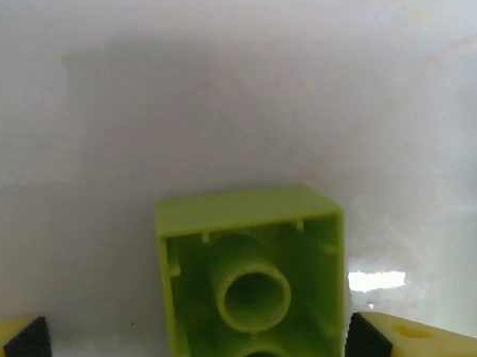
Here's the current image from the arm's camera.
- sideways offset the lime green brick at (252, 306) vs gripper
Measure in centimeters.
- right: 1.0 cm
